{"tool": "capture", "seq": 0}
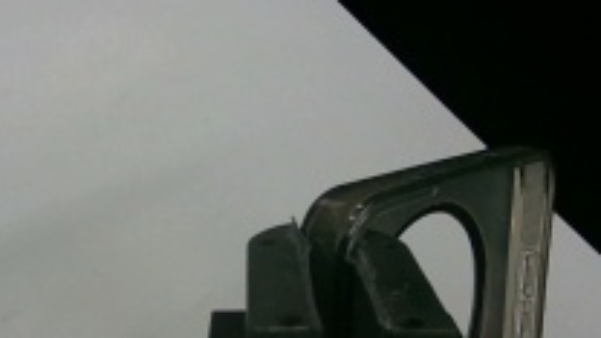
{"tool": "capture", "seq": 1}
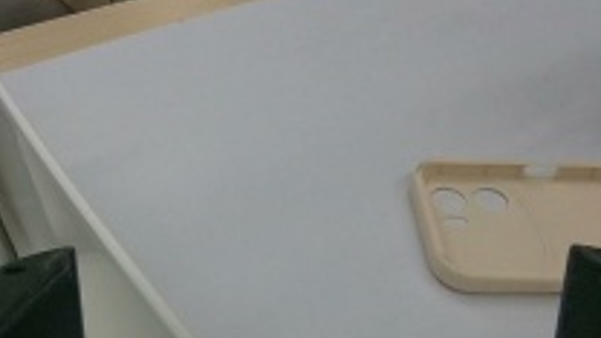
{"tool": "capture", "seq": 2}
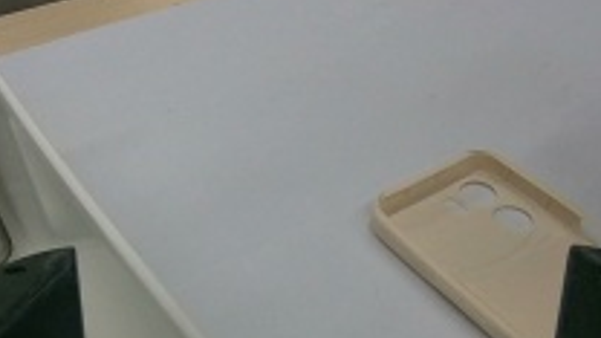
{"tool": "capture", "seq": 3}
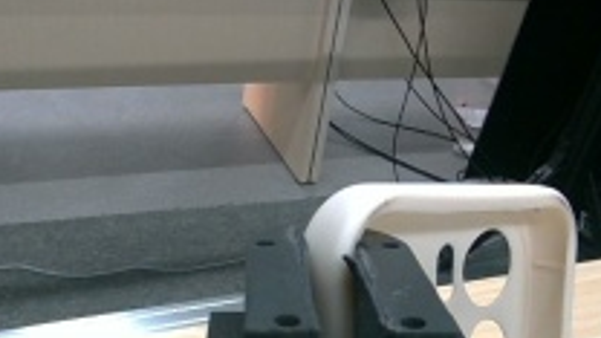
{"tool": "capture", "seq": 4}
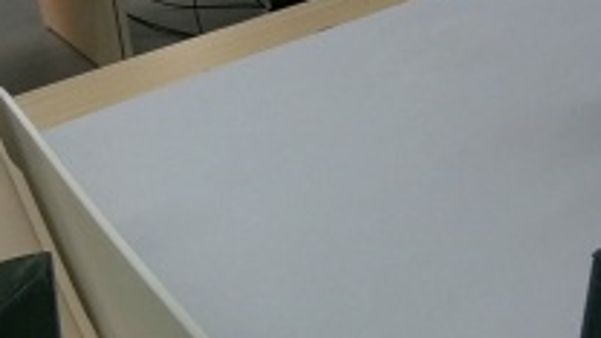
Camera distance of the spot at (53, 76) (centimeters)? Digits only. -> 191.1
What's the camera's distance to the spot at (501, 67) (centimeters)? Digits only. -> 47.3
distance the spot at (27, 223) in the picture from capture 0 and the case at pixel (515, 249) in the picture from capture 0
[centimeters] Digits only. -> 20.8
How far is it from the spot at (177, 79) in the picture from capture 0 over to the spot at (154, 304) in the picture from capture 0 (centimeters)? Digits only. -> 14.8
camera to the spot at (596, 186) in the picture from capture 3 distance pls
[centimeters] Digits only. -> 148.7
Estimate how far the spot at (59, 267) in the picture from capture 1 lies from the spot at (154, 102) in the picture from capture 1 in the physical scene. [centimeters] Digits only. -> 29.2
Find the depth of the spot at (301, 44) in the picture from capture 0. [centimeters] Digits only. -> 44.1
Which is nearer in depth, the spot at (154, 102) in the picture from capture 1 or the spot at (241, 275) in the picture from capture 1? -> spot at (241, 275) in the picture from capture 1
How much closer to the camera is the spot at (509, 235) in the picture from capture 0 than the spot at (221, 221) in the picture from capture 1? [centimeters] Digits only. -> 14.0
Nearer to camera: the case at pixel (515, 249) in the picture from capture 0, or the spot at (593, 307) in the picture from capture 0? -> case at pixel (515, 249) in the picture from capture 0
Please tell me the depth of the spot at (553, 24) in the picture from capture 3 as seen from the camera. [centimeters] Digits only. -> 143.0
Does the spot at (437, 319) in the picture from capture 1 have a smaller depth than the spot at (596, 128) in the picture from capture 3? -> Yes.
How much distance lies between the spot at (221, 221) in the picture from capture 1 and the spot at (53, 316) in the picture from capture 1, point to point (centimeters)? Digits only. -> 20.8
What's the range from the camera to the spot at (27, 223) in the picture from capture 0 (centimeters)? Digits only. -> 27.1
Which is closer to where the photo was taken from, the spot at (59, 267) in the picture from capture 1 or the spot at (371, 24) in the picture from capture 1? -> spot at (59, 267) in the picture from capture 1
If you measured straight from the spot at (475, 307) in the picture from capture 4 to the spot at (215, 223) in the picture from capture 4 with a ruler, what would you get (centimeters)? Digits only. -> 13.5
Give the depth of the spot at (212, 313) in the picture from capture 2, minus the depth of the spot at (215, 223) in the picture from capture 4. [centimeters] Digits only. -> -8.5
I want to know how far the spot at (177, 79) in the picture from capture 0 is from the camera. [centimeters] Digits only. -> 36.9
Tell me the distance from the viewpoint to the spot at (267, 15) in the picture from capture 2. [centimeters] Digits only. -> 44.9
